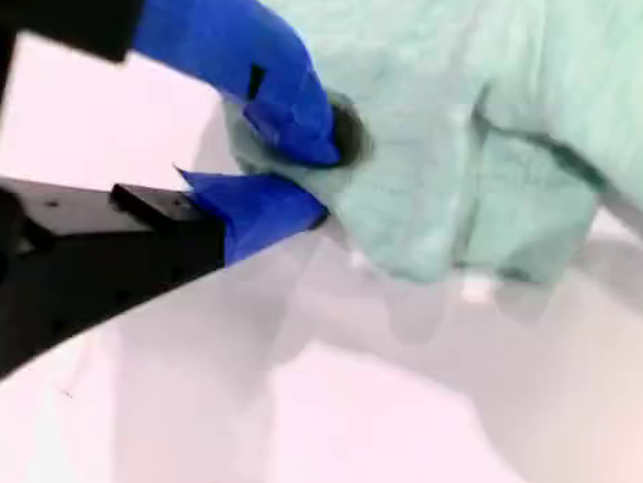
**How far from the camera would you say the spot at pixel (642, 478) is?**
0.081 meters.

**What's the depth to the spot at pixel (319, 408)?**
0.120 meters.

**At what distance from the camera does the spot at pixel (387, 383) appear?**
0.108 meters.

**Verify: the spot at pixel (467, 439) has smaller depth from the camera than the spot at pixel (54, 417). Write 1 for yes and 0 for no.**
1

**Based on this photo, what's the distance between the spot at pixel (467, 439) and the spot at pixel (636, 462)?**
0.026 meters.

